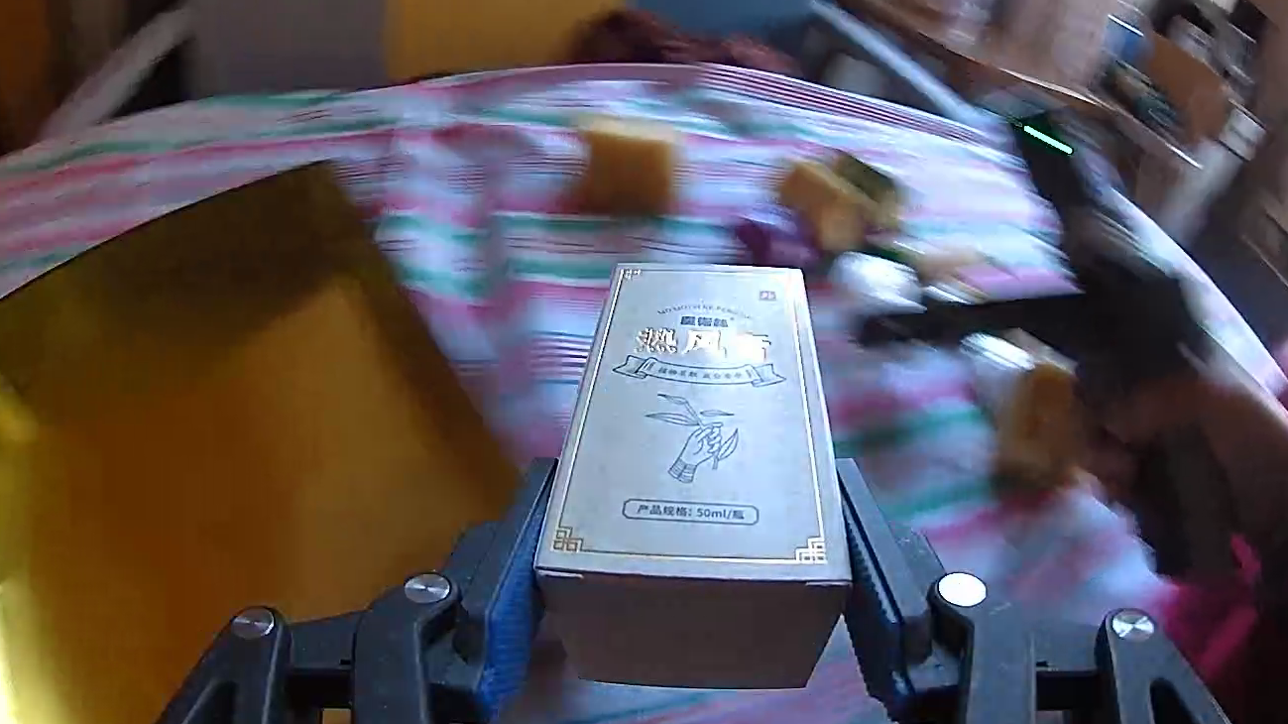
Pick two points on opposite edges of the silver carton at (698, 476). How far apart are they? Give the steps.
Real span: about 4.8 cm
Edge pixels: (555, 476), (835, 476)
Span in the image = 835 - 555 = 280 px
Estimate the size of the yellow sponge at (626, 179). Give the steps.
Real span: about 6.0 cm
Edge pixels: (624, 214), (630, 119)
Span in the image = sqrt((630 - 624)^2 + (214 - 119)^2) = 95 px
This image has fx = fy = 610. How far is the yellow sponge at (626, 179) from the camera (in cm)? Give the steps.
Depth = focal length * real span / span in the image = 610 * 6.0 / 95 = 38.5 cm
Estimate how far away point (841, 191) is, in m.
0.38
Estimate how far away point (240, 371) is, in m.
0.24
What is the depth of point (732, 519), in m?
0.09
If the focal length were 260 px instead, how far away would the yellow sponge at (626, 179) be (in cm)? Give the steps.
Depth = focal length * real span / span in the image = 260 * 6.0 / 95 = 16.4 cm
